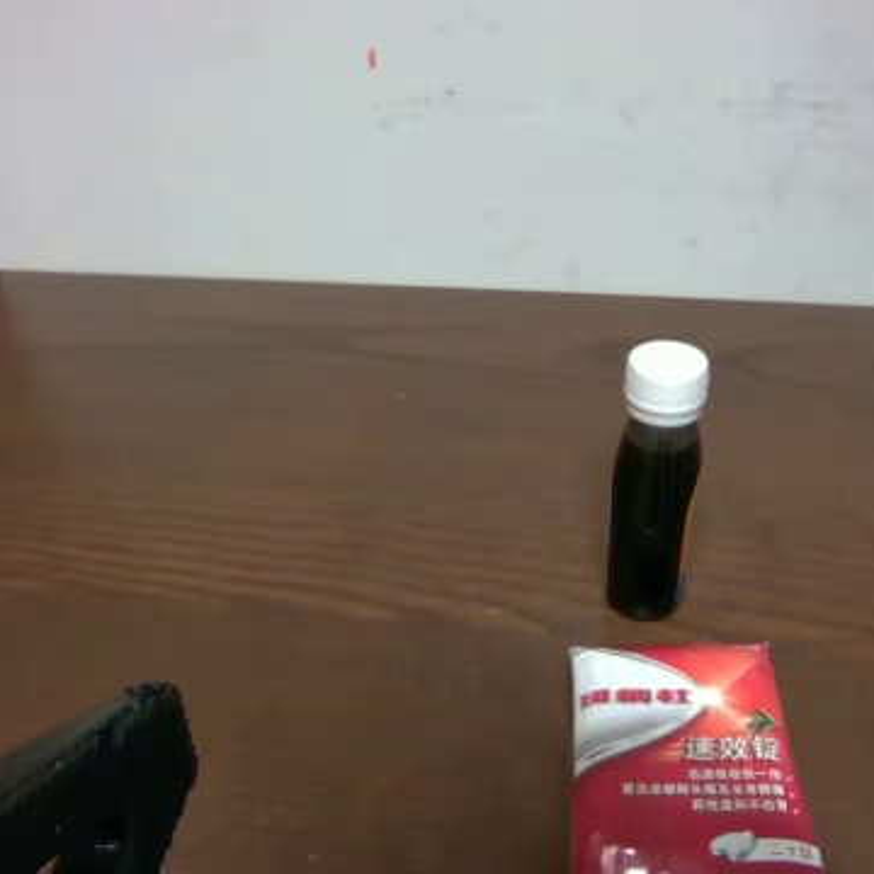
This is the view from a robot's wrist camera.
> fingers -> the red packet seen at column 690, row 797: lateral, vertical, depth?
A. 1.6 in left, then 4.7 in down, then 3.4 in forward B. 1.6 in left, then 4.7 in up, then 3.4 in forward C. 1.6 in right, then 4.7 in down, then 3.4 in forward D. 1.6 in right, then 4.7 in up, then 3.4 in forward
C
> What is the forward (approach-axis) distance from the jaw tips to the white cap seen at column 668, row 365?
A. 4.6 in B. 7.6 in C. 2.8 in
B
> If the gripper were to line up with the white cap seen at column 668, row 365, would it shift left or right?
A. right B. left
A
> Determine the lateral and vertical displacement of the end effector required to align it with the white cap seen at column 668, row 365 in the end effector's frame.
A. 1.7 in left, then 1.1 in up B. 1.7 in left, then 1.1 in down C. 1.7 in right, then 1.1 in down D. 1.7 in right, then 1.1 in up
C
